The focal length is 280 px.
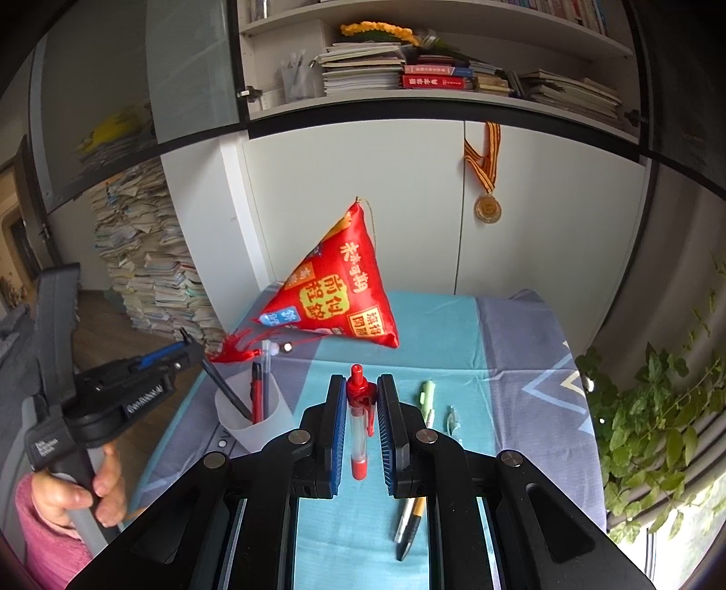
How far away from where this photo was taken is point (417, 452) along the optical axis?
0.07 m

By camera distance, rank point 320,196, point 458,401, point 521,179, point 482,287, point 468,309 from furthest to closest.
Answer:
point 482,287, point 320,196, point 521,179, point 468,309, point 458,401

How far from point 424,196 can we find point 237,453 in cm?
60.3

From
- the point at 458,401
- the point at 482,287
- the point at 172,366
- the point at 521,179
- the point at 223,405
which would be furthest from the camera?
the point at 482,287

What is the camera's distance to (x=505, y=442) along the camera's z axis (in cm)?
27.3

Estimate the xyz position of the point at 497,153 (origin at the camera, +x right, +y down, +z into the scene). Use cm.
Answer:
(29.5, -33.6, 47.9)

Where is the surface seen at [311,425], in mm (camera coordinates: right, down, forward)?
(-17, 39, 88)

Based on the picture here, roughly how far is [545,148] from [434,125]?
256mm

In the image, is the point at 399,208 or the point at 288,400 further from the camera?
the point at 399,208

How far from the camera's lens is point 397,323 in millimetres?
454

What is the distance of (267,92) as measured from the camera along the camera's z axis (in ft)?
1.78

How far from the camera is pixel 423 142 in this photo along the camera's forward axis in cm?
50.6

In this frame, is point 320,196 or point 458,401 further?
point 320,196

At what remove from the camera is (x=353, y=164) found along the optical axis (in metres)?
0.57

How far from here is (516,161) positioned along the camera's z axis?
47.8 centimetres

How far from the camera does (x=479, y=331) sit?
0.42m

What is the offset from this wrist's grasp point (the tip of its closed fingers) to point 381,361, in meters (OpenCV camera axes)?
(0.029, 0.037, 0.265)

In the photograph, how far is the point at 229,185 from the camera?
585 mm

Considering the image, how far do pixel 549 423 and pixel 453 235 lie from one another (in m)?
0.48

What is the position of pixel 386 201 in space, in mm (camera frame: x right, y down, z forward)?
(60, -250, 611)

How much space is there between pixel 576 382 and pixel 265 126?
819mm

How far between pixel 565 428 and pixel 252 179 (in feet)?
2.69

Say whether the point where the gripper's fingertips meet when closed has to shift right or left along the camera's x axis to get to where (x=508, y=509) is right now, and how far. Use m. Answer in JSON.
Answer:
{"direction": "right", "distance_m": 0.035}

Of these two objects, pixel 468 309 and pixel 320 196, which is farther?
pixel 320 196

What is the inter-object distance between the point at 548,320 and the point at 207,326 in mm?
1197

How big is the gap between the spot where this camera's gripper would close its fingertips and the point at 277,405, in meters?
0.17

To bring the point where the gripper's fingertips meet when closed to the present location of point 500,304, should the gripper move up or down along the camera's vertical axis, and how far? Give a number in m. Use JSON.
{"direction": "up", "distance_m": 0.047}
